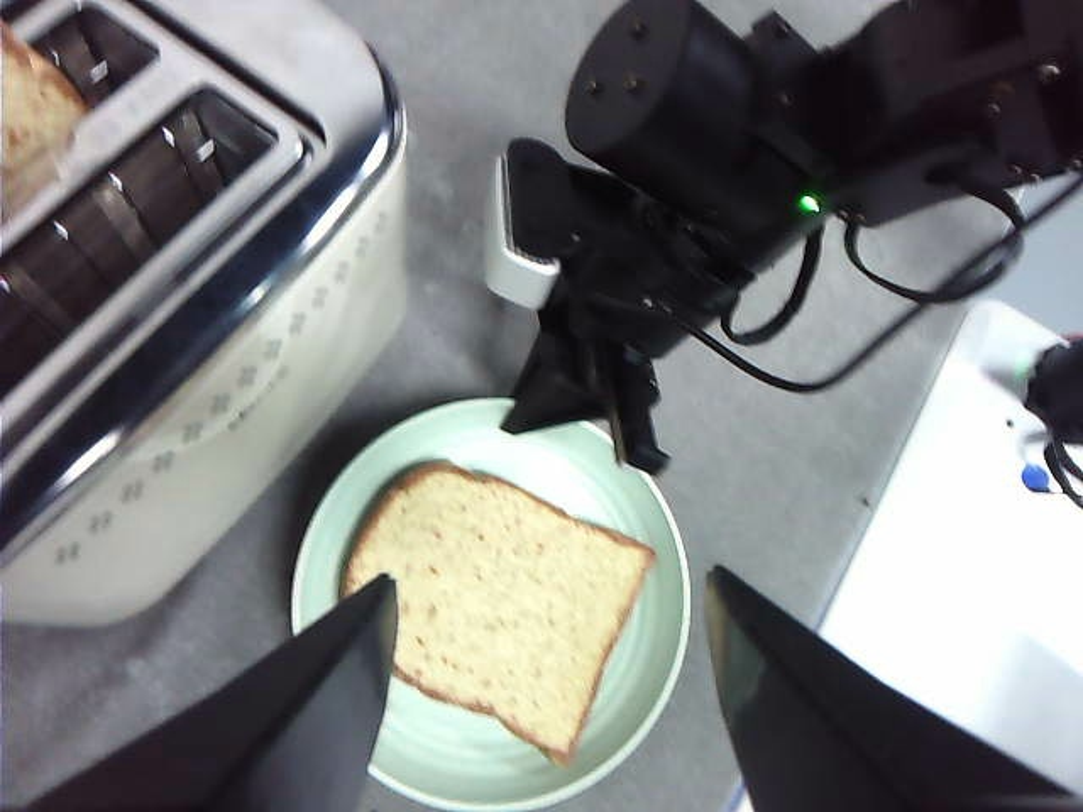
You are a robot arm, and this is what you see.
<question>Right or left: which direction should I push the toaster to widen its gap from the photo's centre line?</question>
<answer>left</answer>
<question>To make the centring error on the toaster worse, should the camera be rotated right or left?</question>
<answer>right</answer>
